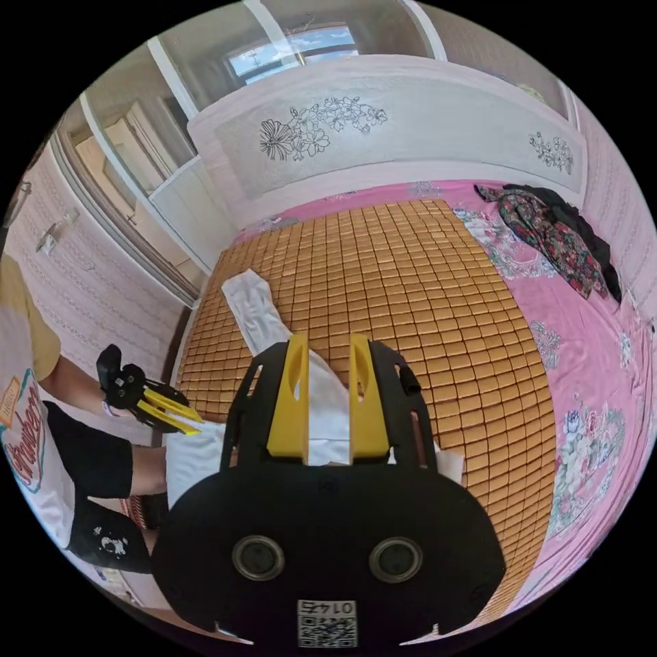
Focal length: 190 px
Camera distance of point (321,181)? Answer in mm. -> Approx. 458mm.
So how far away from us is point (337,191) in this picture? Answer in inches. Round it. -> Approx. 19in.
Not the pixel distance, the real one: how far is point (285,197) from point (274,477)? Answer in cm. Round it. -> Approx. 66cm.
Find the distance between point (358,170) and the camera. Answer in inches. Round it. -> Approx. 17in.
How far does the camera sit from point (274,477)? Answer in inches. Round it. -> Approx. 2in.
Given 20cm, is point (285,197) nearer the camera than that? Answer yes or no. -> No.
